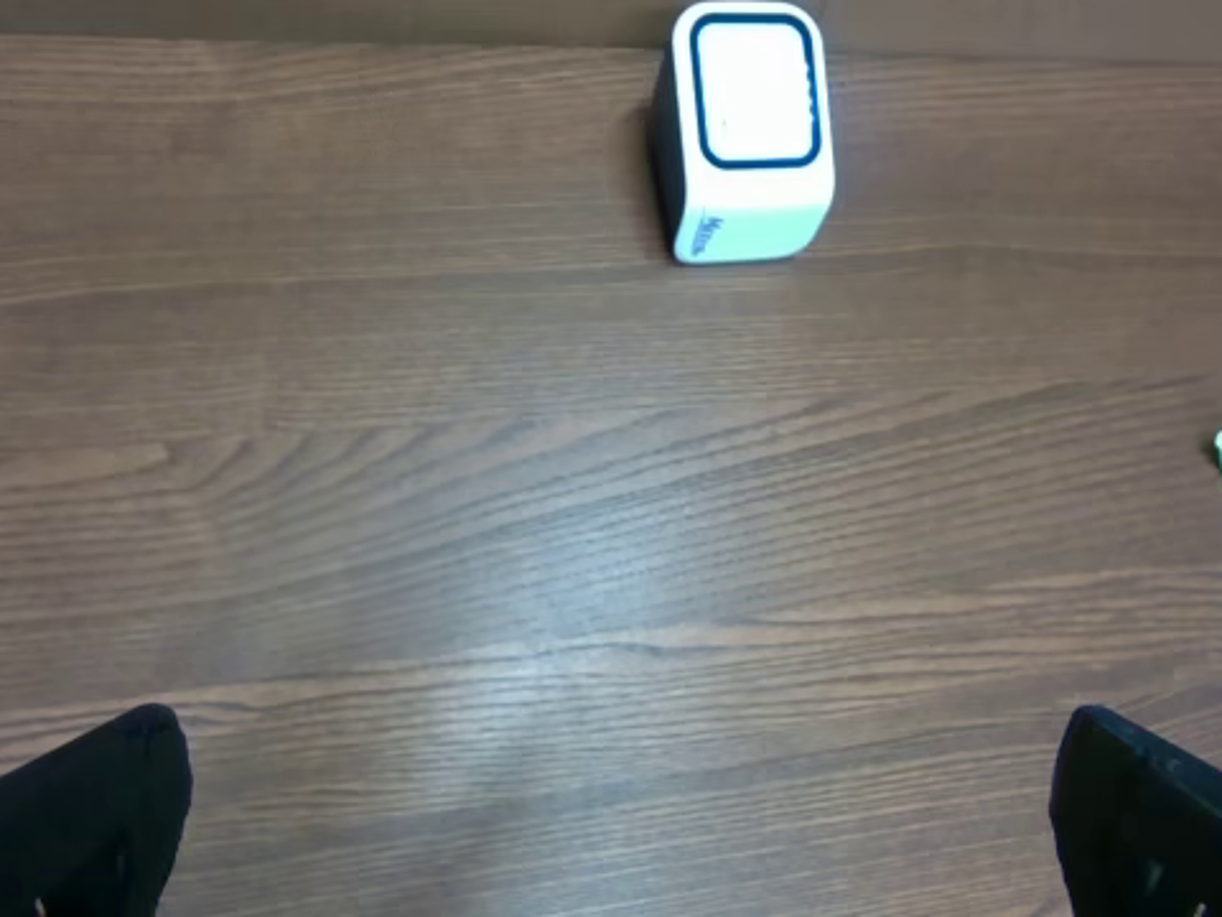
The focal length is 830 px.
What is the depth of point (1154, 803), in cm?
7.2
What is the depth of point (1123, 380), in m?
0.536
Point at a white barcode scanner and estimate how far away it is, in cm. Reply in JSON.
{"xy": [742, 92], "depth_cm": 45.0}
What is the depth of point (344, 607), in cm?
40.8
